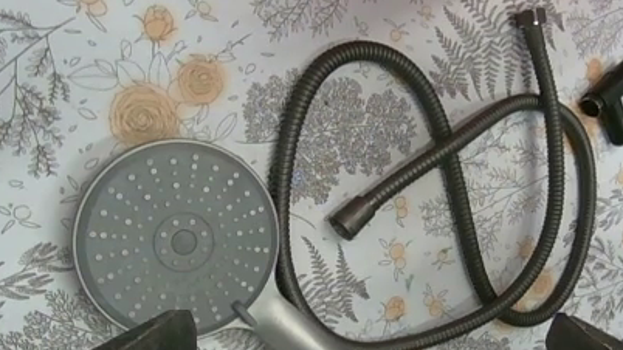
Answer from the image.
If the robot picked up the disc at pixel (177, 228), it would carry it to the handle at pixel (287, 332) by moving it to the right in the frame.
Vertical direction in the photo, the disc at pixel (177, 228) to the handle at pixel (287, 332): down.
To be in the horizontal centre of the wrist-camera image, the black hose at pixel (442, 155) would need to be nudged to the left.
